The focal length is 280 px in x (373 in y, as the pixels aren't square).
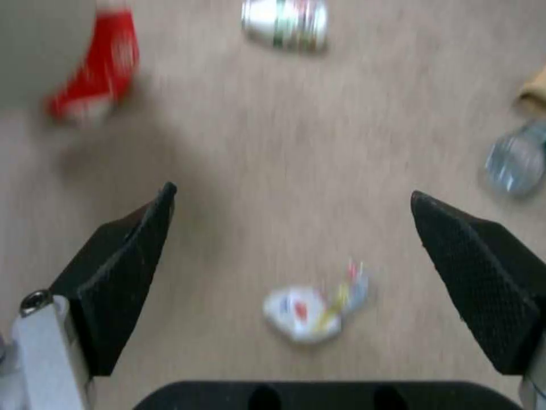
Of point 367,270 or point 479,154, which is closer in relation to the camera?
point 367,270

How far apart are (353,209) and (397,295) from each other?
0.091 meters

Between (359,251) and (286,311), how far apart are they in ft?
0.338

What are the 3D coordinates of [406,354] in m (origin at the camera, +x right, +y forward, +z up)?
(0.128, 0.265, -0.106)

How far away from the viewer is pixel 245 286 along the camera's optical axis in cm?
29.0

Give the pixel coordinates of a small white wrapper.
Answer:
(313, 304)

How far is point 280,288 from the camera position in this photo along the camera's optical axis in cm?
29.0

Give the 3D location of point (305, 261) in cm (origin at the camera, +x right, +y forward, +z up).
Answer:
(3.6, 30.8, -4.5)

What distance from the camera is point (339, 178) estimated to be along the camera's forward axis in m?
0.375

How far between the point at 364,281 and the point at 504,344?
231mm

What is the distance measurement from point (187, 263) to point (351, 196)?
208mm

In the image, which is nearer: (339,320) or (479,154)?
(339,320)

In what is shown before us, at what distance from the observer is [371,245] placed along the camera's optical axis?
322 millimetres

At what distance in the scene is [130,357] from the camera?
25.0 cm

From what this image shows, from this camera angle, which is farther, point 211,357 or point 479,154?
point 479,154

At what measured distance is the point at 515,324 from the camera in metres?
0.070

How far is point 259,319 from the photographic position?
27.4 cm

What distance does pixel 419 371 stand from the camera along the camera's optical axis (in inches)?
10.15
